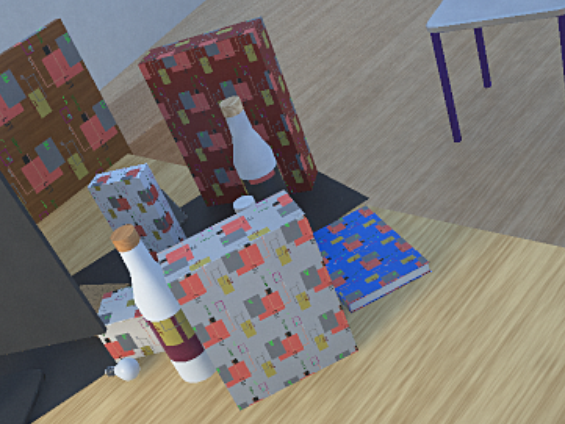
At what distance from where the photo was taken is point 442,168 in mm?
2371

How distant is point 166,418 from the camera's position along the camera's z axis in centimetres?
79.5

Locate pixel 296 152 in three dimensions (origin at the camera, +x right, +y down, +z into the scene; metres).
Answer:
(0.021, -0.095, 1.061)

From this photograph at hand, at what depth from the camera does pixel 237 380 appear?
2.445ft

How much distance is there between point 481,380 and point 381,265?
0.216 meters

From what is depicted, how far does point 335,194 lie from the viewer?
1.070 metres

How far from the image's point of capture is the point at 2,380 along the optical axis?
942 mm

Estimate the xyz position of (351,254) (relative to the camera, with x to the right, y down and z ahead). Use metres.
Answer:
(0.094, 0.059, 0.913)

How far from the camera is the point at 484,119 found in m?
2.532

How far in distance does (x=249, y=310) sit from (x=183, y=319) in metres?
0.114

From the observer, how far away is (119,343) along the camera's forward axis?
885 millimetres

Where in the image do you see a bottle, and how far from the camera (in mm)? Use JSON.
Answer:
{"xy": [161, 309], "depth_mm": 757}

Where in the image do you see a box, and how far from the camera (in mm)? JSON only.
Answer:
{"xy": [260, 299], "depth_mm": 704}

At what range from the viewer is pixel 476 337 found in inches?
29.64

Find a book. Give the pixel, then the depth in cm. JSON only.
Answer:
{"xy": [367, 258], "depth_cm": 89.4}
